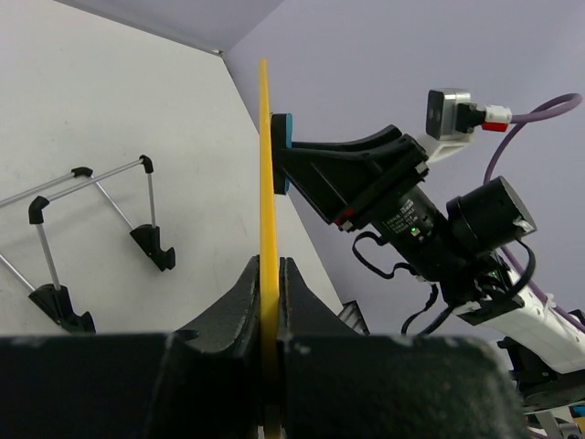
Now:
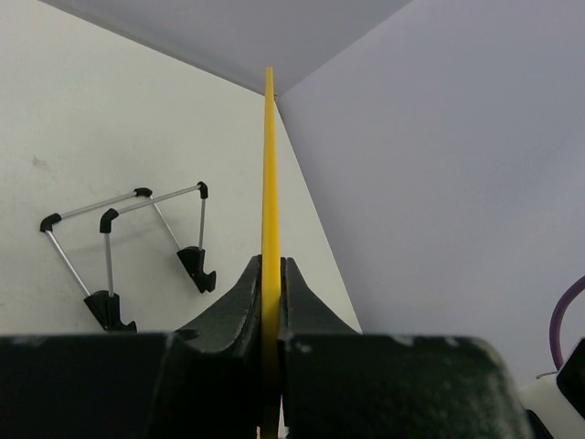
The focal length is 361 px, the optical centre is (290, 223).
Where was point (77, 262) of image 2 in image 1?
[14, 256]
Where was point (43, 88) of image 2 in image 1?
out of view
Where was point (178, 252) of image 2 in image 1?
[131, 232]
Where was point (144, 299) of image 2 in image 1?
[99, 286]
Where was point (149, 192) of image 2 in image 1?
[89, 171]
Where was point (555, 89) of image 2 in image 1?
[504, 26]
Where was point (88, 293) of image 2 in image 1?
[32, 288]
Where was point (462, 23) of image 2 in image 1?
out of view
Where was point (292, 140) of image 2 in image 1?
[243, 99]
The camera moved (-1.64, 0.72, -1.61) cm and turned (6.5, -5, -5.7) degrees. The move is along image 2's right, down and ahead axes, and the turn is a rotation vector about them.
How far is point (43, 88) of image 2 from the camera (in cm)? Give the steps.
In image 1: out of view, so can't triangulate
Estimated depth: about 45.4 cm
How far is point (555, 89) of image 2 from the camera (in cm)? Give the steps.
In image 1: (504, 26)
Lens distortion: small
With the camera's turn undone = (504, 26) rotated by (-6.5, 5, 5.7) degrees = (553, 90)
Disparity in x = 553 - 555 = -2 px, too small to triangulate
Estimated depth: about 68.7 cm
